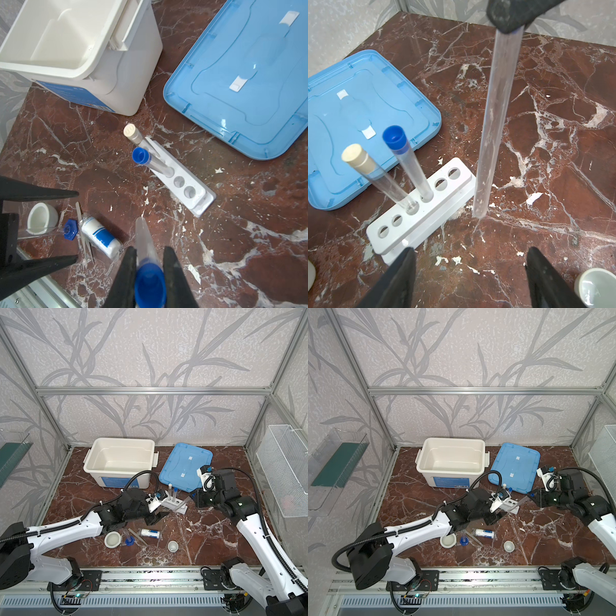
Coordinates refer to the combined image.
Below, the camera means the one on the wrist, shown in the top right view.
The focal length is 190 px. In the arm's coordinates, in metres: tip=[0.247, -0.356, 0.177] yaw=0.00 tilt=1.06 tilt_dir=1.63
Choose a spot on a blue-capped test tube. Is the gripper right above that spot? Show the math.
Blue-capped test tube: pixel (496, 116)
Going straight down, the gripper lands at: (482, 276)
Gap right in the picture: about 0.019 m
Gap up in the picture: about 0.079 m
Picture right, in the arm's axes = (cos(yaw), sin(yaw)) = (cos(0.00), sin(0.00)) = (1.000, 0.000)
Picture up, in the arm's axes = (-sin(yaw), cos(yaw)) = (0.000, 1.000)
Move = gap right * picture right + gap up * picture up = 0.019 * (1.000, 0.000) + 0.079 * (0.000, 1.000) = (0.019, 0.079) m
Goal = tip + move = (0.247, -0.356) + (0.019, 0.079) = (0.266, -0.277) m
Length of the move = sqrt(0.019^2 + 0.079^2) = 0.081 m
Lined up (within 0.02 m)? 0.081 >= 0.02, so no
